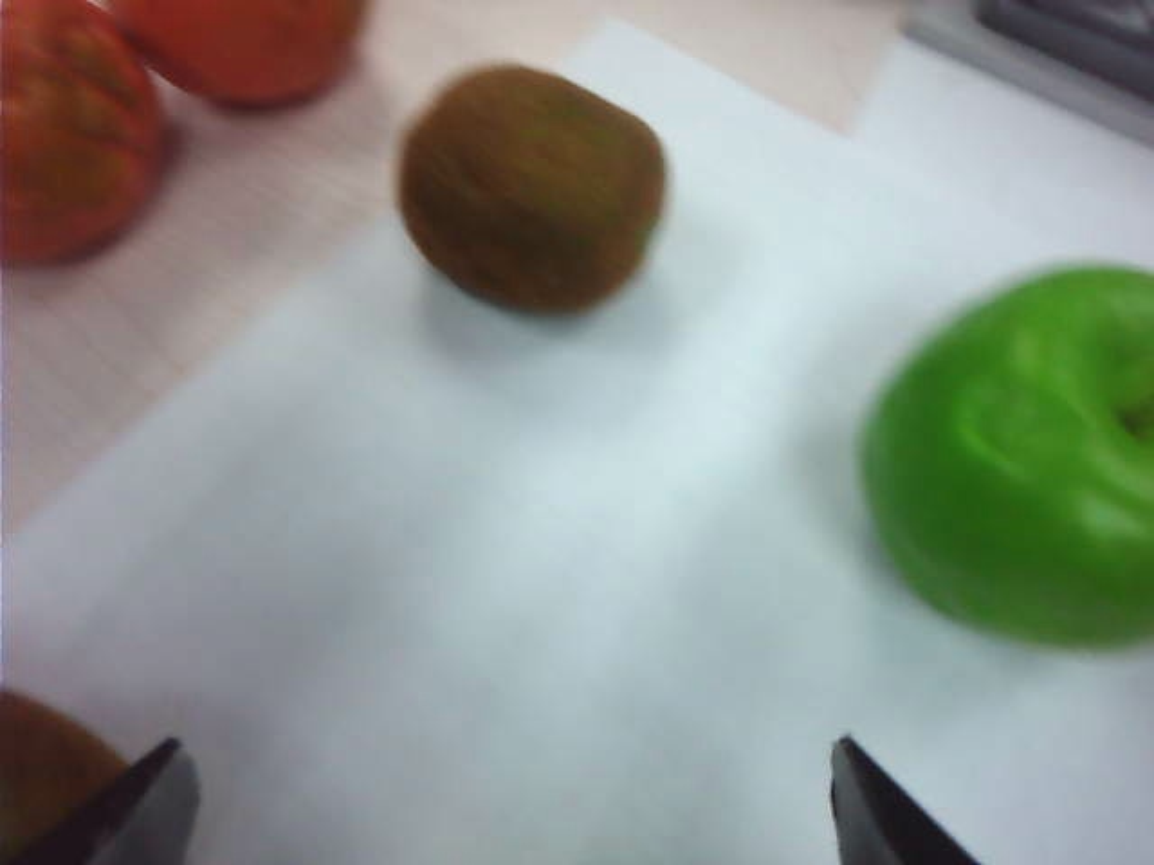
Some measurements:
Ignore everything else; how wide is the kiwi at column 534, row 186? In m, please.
0.066 metres.
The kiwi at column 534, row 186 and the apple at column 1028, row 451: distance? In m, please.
0.118 metres.
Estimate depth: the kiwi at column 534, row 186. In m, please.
0.191 metres.
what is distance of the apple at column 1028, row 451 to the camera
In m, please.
0.142 metres.
